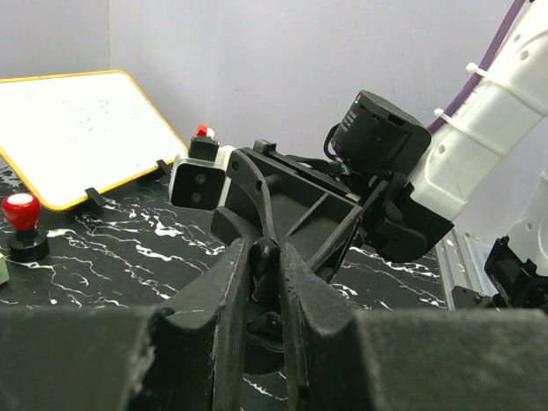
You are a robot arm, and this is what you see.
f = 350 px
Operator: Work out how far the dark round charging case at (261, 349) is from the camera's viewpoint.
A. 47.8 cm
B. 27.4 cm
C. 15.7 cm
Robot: C
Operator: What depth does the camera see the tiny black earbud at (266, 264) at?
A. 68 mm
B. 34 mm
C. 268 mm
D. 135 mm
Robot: D
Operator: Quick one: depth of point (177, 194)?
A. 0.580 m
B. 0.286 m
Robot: B
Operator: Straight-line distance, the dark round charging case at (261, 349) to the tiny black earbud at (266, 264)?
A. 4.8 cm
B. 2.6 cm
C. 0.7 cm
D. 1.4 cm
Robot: A
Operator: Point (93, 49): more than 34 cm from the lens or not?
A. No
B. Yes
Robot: B
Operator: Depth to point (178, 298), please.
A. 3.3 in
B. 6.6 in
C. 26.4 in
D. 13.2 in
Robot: A
